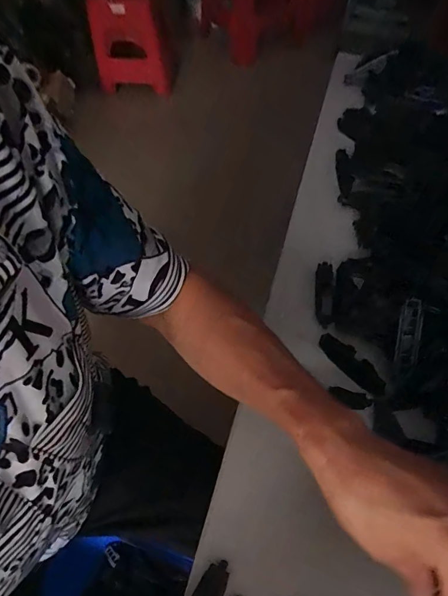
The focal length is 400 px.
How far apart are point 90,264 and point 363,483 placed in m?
0.209

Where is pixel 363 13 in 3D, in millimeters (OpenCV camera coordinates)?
(565, -1010, 1838)

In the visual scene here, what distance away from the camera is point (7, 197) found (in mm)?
221

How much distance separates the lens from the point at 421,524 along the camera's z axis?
177 millimetres

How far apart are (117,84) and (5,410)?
198.4 cm

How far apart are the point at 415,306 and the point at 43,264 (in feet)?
0.935

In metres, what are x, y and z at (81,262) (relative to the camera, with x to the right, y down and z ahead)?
(-0.084, -0.011, 0.268)

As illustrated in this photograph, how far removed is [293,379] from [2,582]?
0.225 meters

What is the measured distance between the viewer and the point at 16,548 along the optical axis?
22.2 centimetres

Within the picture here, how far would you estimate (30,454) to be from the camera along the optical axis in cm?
22.0

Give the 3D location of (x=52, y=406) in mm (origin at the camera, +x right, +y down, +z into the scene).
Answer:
(-96, 70, 233)

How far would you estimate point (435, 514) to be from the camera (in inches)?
6.97

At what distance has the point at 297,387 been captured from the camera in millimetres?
260

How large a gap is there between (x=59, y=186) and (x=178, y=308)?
0.123 meters

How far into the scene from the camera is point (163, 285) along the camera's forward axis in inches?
12.64

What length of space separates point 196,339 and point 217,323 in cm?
2.9

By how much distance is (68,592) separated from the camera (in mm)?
612

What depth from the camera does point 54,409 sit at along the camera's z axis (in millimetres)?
234
